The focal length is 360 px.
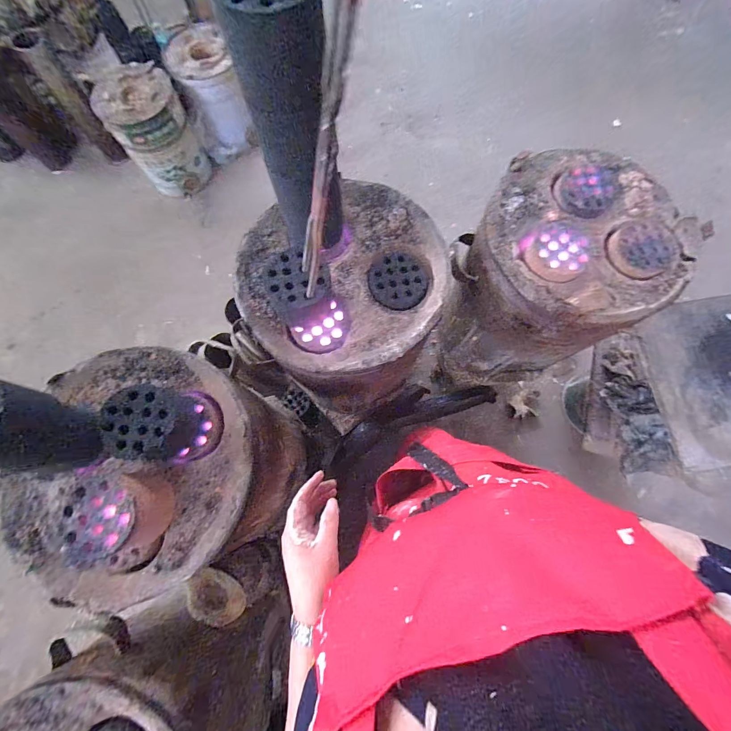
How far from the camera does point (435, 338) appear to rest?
1391 millimetres

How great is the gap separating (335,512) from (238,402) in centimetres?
25.4

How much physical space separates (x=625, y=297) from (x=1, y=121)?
2.469 metres

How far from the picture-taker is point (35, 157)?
5.501 ft

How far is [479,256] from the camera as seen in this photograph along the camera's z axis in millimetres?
684

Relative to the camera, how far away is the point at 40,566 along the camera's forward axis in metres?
0.501

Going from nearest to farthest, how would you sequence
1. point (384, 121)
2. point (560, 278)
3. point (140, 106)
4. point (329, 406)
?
point (560, 278), point (329, 406), point (140, 106), point (384, 121)

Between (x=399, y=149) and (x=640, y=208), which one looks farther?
(x=399, y=149)

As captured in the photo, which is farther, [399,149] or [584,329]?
[399,149]

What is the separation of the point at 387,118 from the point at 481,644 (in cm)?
205.2

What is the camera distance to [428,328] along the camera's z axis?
59.0 cm

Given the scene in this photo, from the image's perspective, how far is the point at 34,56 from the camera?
1323 millimetres

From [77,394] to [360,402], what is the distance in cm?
67.2

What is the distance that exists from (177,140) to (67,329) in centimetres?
89.5

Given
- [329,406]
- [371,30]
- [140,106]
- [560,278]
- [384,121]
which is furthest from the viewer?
[384,121]

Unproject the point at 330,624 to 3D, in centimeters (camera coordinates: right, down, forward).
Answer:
(-2.5, 18.7, 25.7)

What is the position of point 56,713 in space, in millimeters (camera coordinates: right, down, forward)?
(-395, 446, 457)

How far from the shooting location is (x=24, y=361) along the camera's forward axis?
144.0 centimetres

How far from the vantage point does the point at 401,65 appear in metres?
1.600

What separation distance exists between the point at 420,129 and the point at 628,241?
1429 millimetres

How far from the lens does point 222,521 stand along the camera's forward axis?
0.518m

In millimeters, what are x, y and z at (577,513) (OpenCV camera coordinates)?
(135, 94, 228)
